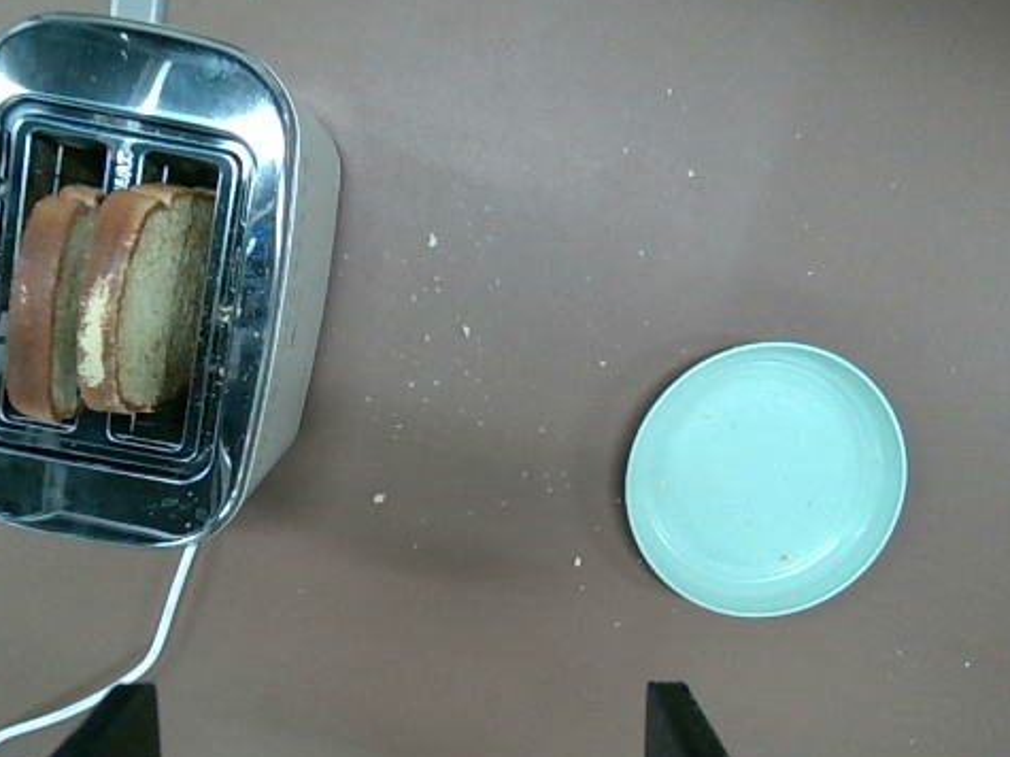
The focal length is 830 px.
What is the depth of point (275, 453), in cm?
49.3
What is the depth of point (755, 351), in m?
0.565
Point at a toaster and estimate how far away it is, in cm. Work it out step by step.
Pixel: (113, 103)
Edges: (102, 538), (170, 28)
Apparent span = √((170 − 102)² + (538 − 28)²) = 515 px
Physical span ≈ 24.2 cm
Depth = focal length × physical span ÷ apparent span = 830 × 24.2 ÷ 515 = 39.0 cm
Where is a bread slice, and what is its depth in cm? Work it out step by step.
Pixel: (149, 239)
Edges: (127, 412), (157, 184)
Apparent span = √((157 − 127)² + (412 − 184)²) = 230 px
Physical span ≈ 10.3 cm
Depth = focal length × physical span ÷ apparent span = 830 × 10.3 ÷ 230 = 37.2 cm
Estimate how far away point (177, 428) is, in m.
0.401
